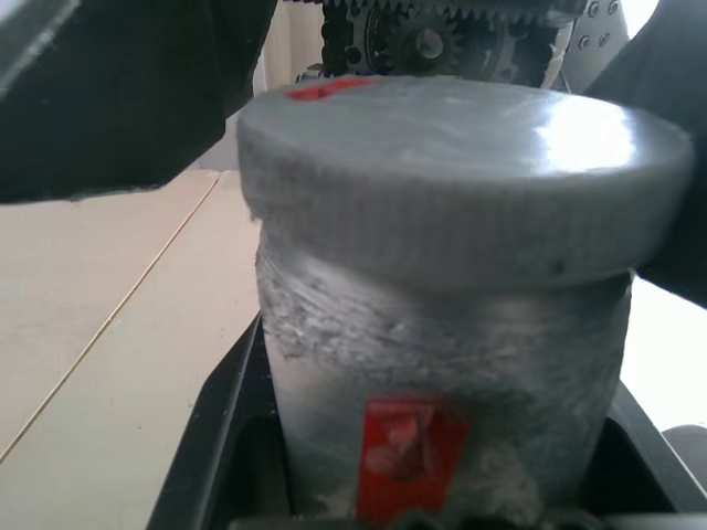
Q1. Give a pixel on the jar, and its distance along the optical axis in centimeters.
A1. 441,398, 5.7 centimetres

Q2. Say the depth of the spot at pixel 277,394.
A2. around 6.2 centimetres

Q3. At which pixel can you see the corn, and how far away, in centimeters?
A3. I don't see any corn in this image.

Q4. I'm wondering how far the spot at pixel 343,166 is from the spot at pixel 457,126.
A4. around 2.1 centimetres

